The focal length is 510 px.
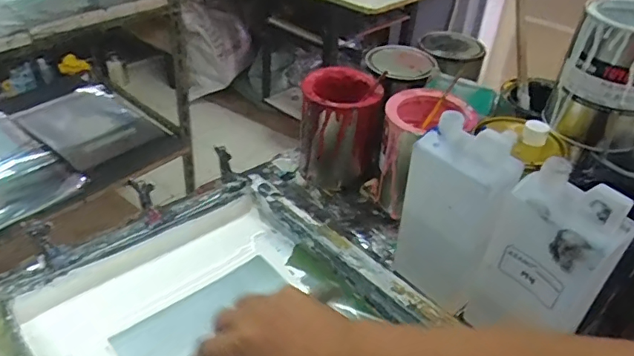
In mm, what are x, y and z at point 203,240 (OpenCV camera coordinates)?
(-142, 79, 640)

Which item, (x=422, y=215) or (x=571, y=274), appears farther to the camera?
(x=422, y=215)

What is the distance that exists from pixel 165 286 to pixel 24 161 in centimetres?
91.0

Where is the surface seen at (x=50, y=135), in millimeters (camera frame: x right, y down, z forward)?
(-746, -119, 1430)

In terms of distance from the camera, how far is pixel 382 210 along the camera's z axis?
70.8cm

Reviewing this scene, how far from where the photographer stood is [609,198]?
0.41m

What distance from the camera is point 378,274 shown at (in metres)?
0.55

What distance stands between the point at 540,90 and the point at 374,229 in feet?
0.95

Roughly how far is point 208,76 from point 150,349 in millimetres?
2053

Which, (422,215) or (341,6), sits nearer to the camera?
(422,215)

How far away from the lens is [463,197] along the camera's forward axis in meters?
0.48

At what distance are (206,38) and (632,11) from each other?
6.515 feet

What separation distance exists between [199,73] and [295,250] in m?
1.99

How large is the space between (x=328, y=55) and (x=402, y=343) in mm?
1527

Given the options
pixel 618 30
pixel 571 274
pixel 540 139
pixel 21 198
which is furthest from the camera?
pixel 21 198

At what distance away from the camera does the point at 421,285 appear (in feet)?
1.96

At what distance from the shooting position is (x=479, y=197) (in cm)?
46.9

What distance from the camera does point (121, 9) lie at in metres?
1.09

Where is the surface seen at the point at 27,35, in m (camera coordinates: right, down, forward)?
(-0.571, -0.280, 1.006)

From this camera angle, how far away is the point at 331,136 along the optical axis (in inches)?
27.43

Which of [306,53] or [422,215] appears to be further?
[306,53]

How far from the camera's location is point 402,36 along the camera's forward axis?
1.96 m

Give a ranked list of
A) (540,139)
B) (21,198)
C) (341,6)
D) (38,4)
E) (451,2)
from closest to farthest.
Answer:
(540,139)
(21,198)
(38,4)
(341,6)
(451,2)
